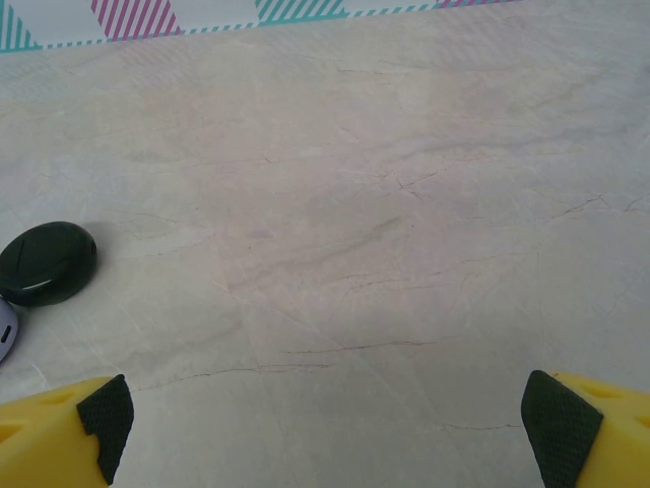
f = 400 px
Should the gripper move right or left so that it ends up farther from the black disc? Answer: right
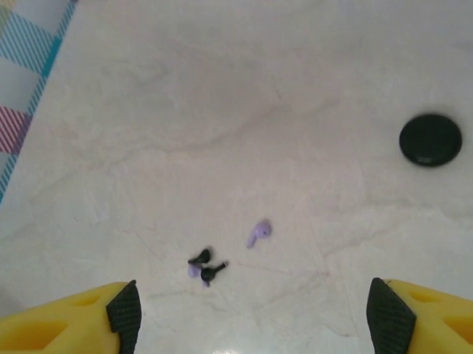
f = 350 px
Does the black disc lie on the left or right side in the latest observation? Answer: right
